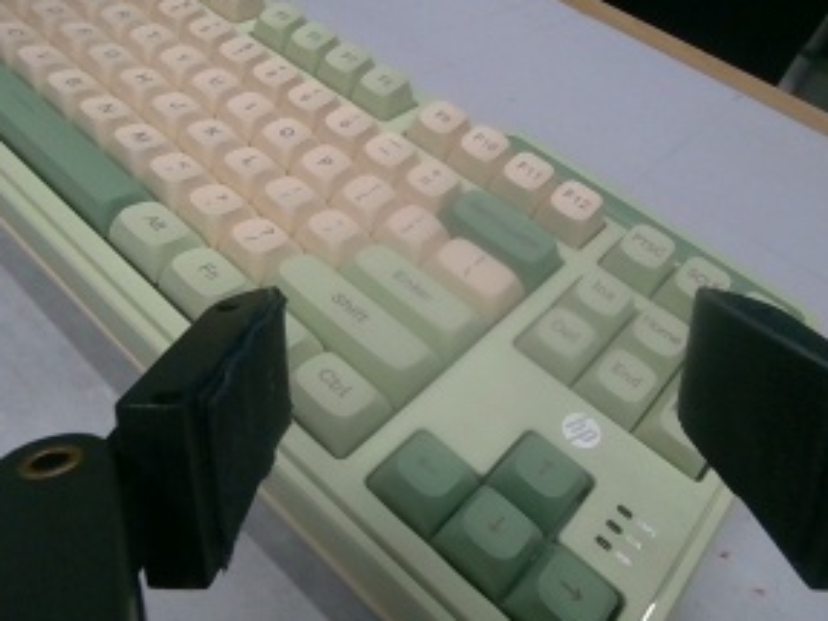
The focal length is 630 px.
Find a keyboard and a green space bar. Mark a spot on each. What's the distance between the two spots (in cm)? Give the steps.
Keyboard: pixel (194, 145), depth ≈ 19.7 cm
Green space bar: pixel (96, 189), depth ≈ 17.5 cm
Difference across the image ≈ 2.6 cm
Depth difference = 19.7 - 17.5 = 2.2 cm
Distance = √(difference across the image² + depth difference²) = √(2.6² + 2.2²) = 3.4 cm
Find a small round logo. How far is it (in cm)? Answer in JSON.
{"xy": [581, 431], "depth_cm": 15.6}
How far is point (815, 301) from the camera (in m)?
0.259
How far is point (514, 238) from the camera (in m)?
0.188
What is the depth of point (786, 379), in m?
0.076
